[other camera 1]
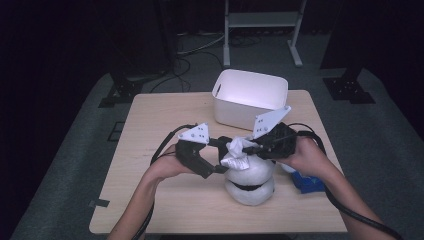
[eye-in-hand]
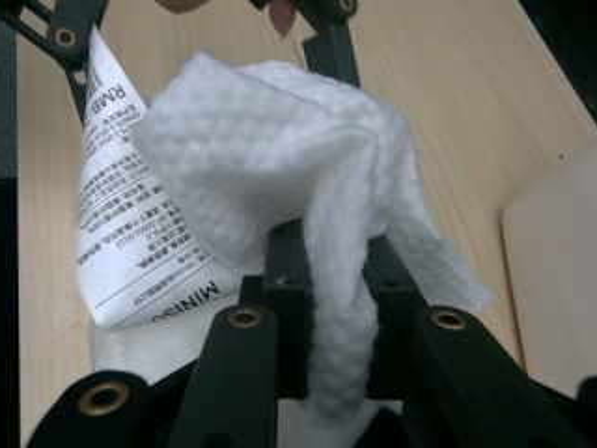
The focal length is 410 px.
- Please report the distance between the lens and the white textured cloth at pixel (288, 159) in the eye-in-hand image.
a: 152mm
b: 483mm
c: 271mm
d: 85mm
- d
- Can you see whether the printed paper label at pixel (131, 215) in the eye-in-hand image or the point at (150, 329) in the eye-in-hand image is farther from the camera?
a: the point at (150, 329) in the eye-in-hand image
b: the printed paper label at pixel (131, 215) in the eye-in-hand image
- a
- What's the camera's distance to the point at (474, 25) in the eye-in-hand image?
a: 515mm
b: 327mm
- a
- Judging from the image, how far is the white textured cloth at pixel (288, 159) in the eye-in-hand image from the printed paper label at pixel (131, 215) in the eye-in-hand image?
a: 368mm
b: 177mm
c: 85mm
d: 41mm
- d
